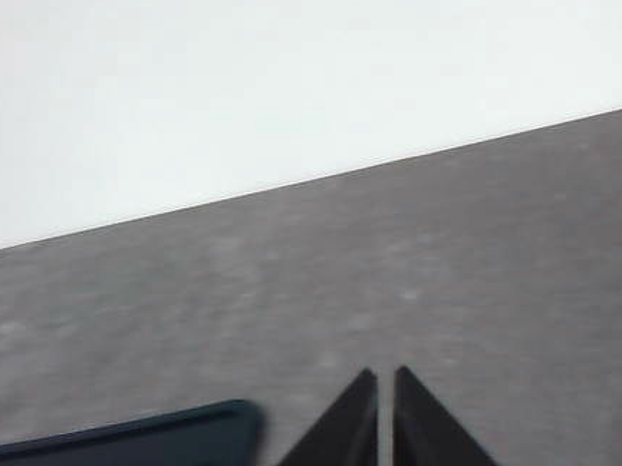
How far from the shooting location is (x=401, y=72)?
0.70m

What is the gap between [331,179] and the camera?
30.02 inches

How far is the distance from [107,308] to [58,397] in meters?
0.12

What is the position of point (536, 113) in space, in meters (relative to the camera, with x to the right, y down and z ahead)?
(0.253, -0.134, 0.707)

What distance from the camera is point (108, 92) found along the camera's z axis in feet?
2.48

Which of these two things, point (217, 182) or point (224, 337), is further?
point (217, 182)

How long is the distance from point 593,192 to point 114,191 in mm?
554

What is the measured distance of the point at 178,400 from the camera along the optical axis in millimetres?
486

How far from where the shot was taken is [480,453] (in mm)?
87

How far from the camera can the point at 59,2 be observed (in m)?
0.71

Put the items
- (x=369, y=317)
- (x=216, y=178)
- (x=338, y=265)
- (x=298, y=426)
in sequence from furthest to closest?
(x=216, y=178) → (x=338, y=265) → (x=369, y=317) → (x=298, y=426)

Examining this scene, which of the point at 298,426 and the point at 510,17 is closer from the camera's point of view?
the point at 298,426

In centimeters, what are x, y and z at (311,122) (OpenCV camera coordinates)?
(0.0, -12.7, 74.4)

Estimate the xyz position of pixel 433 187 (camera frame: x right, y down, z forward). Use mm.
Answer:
(127, -48, 668)

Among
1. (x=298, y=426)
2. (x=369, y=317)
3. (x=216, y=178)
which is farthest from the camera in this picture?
(x=216, y=178)

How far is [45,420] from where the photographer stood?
51.9cm

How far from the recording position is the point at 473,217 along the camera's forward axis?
0.59 metres

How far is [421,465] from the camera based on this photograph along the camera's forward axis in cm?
8.6

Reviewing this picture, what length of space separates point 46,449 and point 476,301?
32.5cm

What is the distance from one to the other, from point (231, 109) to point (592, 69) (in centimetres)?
40.1

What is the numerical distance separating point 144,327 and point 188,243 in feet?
0.50

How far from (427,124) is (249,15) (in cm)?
22.5

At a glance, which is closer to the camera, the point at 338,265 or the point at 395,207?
the point at 338,265
